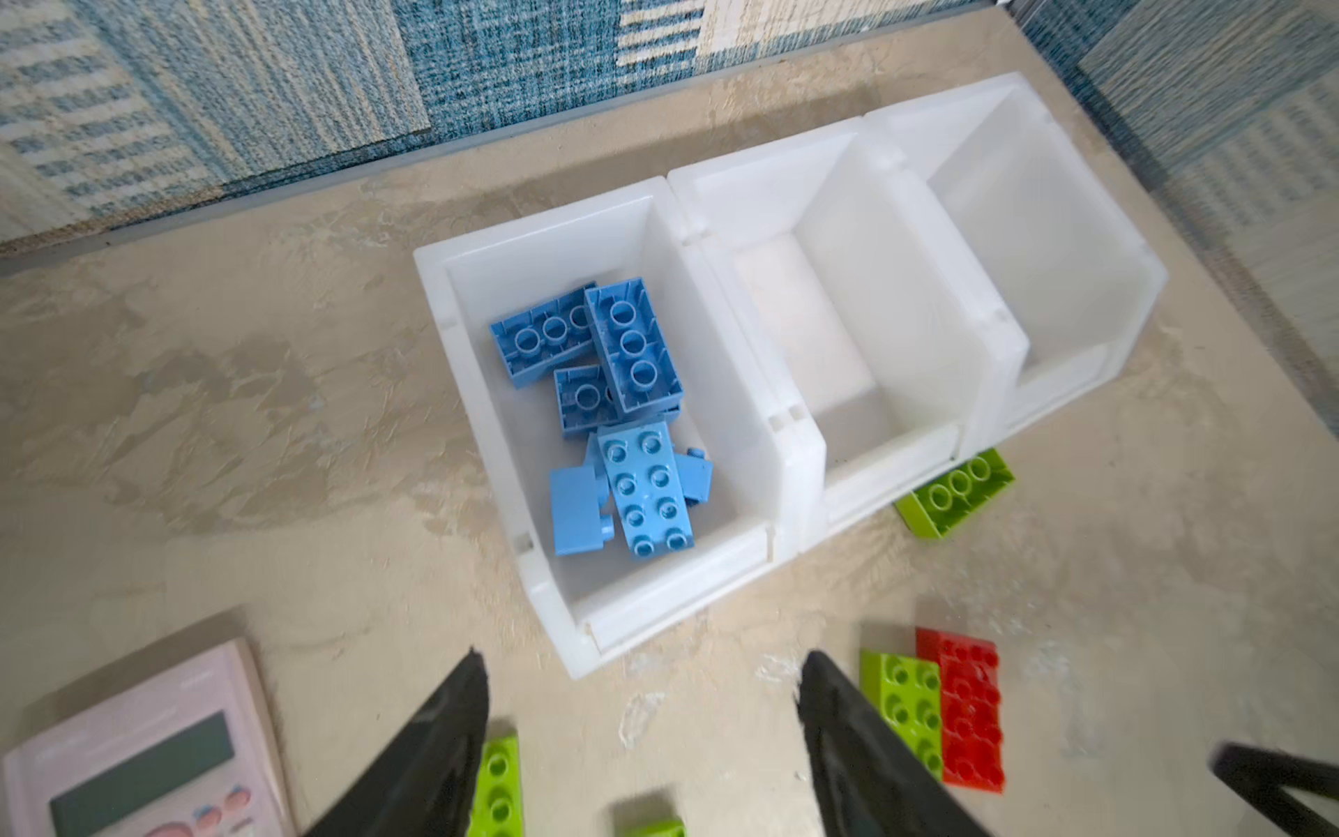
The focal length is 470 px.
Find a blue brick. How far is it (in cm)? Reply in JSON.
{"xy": [630, 341], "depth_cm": 23.5}
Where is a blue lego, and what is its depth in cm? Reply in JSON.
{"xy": [541, 338], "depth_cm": 25.6}
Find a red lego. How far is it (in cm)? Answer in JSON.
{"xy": [969, 658], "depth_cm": 24.1}
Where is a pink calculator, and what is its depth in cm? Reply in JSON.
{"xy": [164, 762], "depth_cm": 18.8}
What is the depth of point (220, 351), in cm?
25.3
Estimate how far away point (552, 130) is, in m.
0.322
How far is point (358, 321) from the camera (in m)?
0.268
